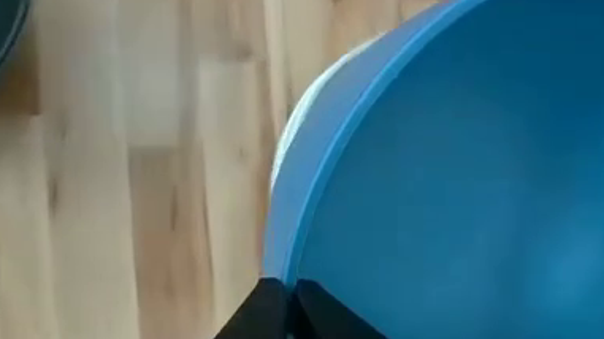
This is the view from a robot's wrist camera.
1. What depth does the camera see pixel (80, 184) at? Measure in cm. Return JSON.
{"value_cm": 26.8}
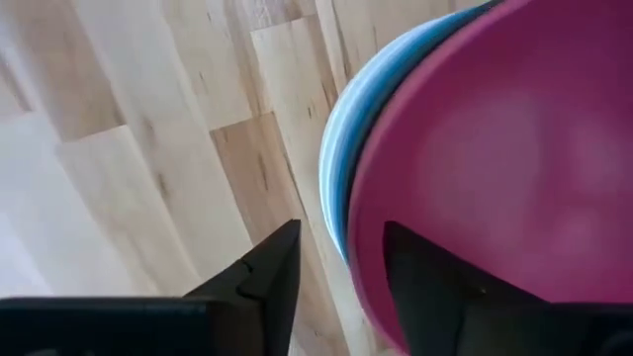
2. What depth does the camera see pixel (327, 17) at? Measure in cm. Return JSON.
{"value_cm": 19.7}
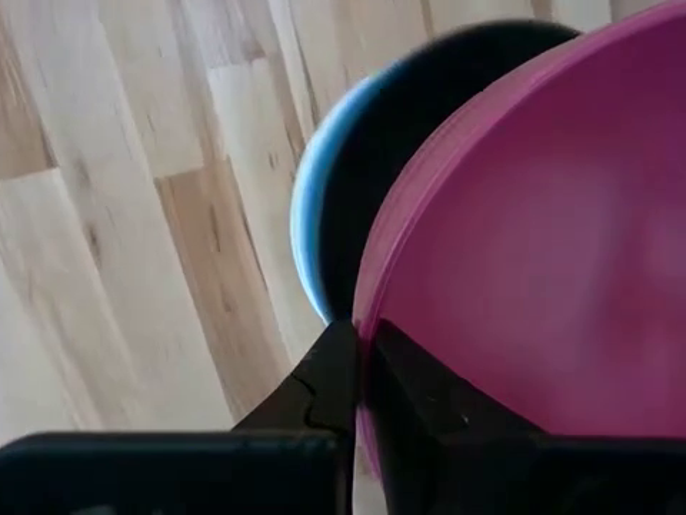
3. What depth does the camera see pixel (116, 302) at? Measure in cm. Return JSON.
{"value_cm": 25.3}
